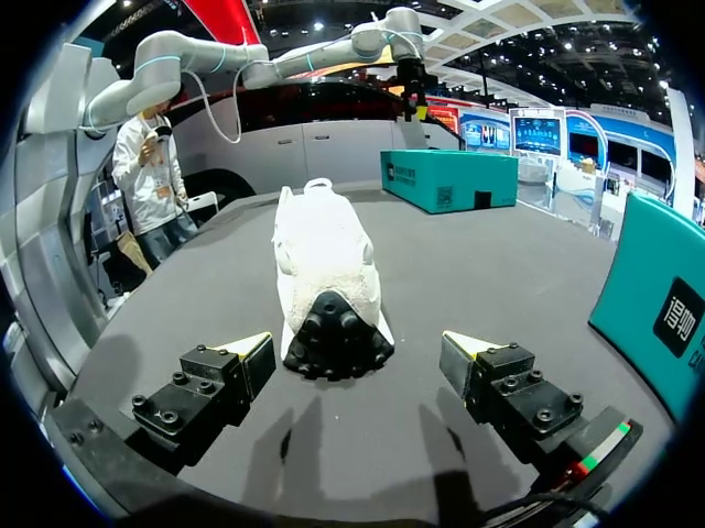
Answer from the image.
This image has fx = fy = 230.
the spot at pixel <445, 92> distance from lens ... 530.5 cm
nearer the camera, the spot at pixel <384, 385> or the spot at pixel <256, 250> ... the spot at pixel <384, 385>
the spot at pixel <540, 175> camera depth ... 434.5 cm
